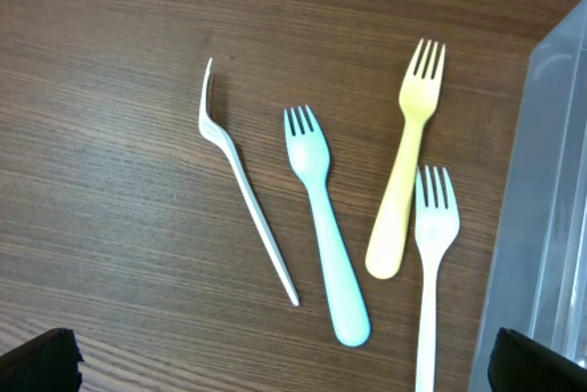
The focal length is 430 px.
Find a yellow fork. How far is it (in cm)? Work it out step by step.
Position in the image: (422, 81)
Endpoints: (377, 277), (431, 42)
Span in the image = sqrt((431 - 377)^2 + (277 - 42)^2) = 241 px
Actual span ≈ 16.6 cm
Depth = focal length * actual span / span in the image = 430 * 16.6 / 241 = 29.6 cm
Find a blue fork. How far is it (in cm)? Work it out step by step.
Position in the image: (304, 136)
Endpoints: (297, 108), (356, 345)
Span in the image = sqrt((356 - 297)^2 + (345 - 108)^2) = 244 px
Actual span ≈ 15.6 cm
Depth = focal length * actual span / span in the image = 430 * 15.6 / 244 = 27.5 cm
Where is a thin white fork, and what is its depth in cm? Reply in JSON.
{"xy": [437, 211], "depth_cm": 26.6}
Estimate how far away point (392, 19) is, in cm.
30.1
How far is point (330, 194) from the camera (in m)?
0.281
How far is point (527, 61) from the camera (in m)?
0.295
